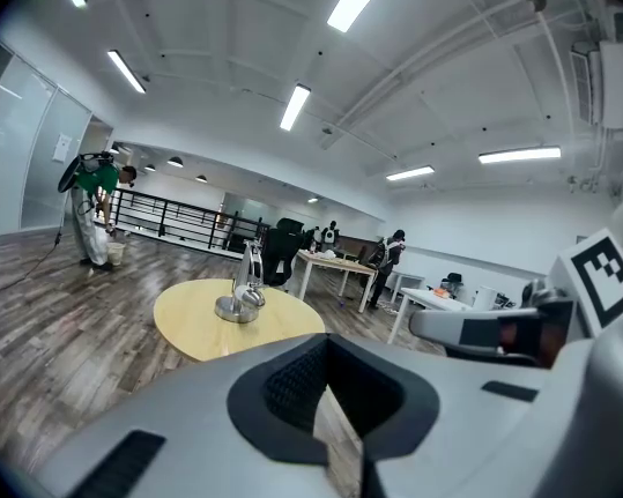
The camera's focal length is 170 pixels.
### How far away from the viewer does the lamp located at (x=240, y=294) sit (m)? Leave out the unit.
0.49

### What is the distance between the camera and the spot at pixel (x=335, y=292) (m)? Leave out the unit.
3.50

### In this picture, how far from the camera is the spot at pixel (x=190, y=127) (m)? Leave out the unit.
3.20

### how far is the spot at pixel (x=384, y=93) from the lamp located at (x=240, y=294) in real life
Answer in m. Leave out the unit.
3.34

